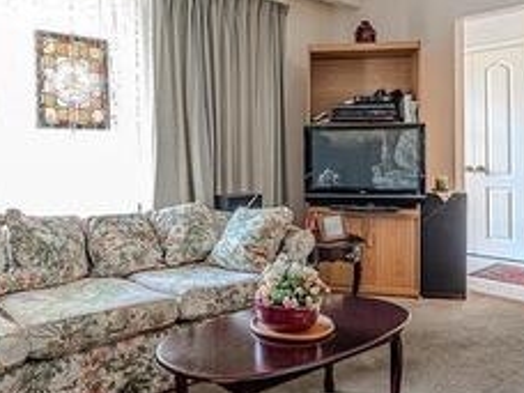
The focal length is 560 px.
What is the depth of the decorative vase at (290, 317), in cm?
204.9
